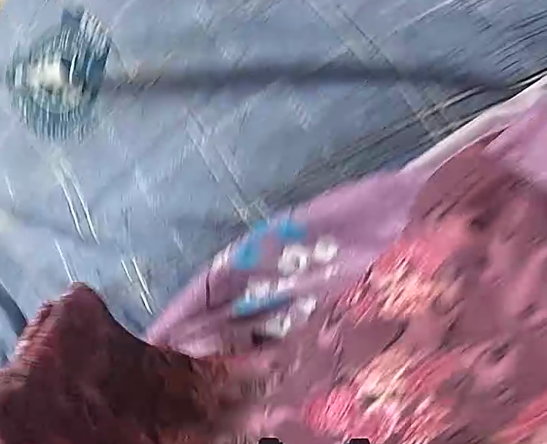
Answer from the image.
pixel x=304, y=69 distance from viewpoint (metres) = 0.310
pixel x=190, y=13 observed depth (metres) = 0.331
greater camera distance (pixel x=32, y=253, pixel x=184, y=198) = pixel x=32, y=253
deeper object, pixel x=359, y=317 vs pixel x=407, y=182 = pixel x=407, y=182
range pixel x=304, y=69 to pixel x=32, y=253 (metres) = 0.360
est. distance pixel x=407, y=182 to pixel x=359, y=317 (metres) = 0.106
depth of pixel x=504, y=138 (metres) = 0.253
